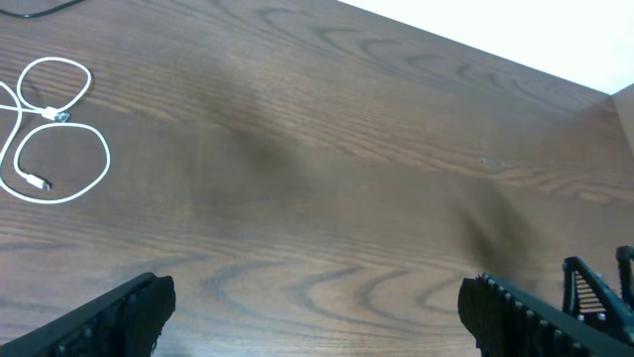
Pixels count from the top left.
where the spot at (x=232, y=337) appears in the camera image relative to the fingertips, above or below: below
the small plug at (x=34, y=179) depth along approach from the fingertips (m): 0.257
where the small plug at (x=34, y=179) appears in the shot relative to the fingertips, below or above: above
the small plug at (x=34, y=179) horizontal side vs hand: left
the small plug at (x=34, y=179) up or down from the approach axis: down
